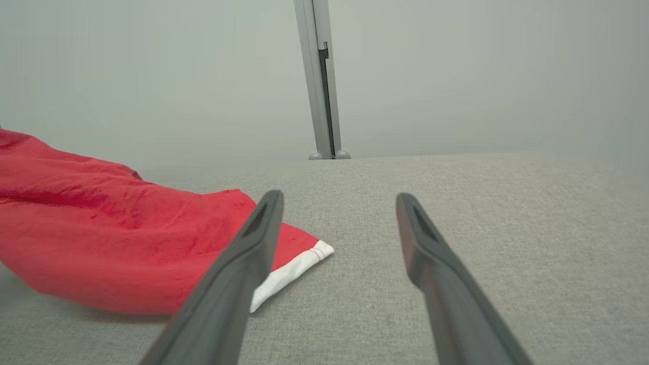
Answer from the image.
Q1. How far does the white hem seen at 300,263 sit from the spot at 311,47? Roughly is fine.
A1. 0.52 metres.

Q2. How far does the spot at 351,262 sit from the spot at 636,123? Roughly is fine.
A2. 0.78 metres.

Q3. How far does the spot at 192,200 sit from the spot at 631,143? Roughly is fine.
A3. 0.89 metres.

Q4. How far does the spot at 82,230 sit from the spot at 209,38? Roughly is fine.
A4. 0.55 metres.

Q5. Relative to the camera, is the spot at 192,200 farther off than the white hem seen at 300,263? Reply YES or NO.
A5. YES.

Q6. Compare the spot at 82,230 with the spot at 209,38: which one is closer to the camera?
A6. The spot at 82,230.

